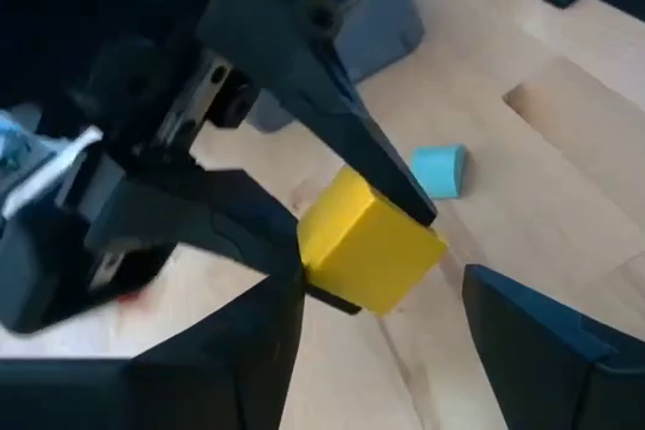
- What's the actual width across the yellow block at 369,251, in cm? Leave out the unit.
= 3.8
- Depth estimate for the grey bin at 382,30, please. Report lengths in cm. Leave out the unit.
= 30.9
